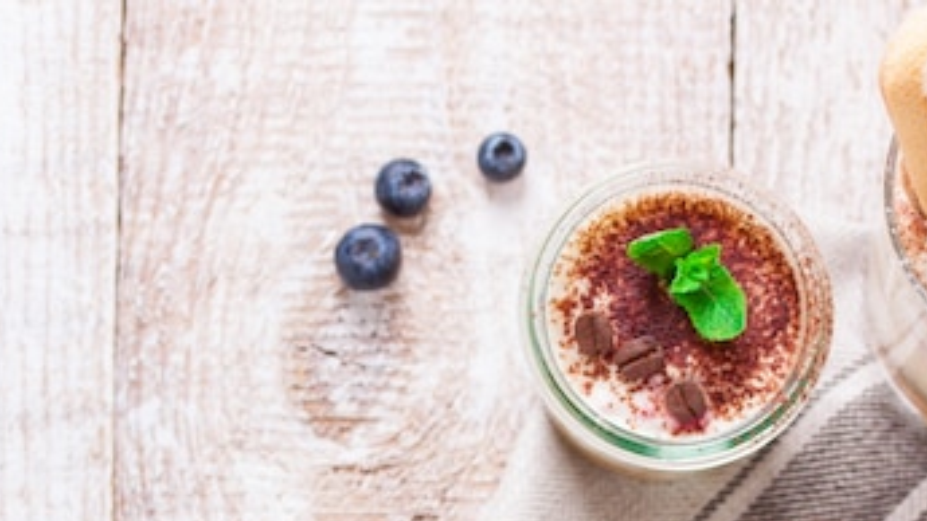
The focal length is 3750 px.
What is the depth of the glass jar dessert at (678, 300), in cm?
92.4
